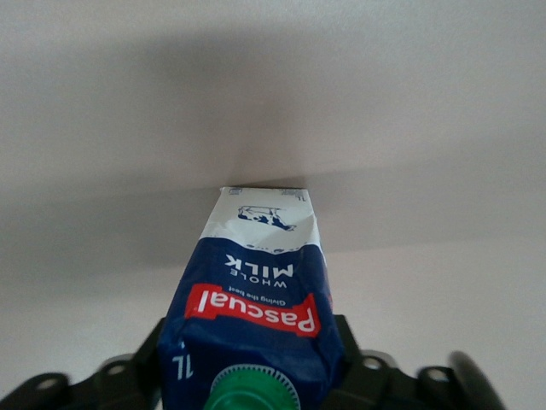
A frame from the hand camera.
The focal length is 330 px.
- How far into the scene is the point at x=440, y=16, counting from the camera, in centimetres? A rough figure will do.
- 22cm
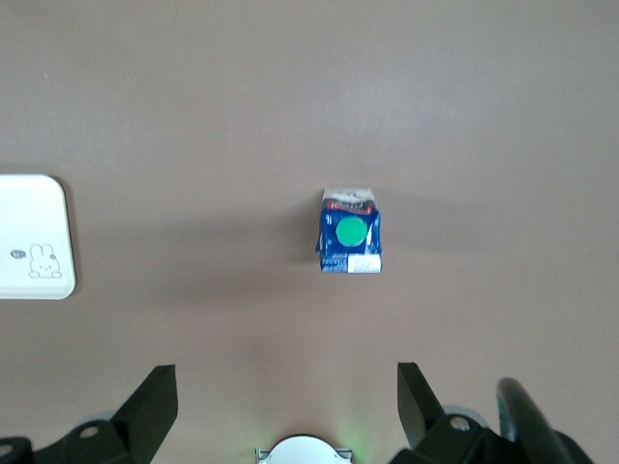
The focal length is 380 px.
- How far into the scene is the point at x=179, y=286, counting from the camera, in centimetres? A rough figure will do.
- 66cm
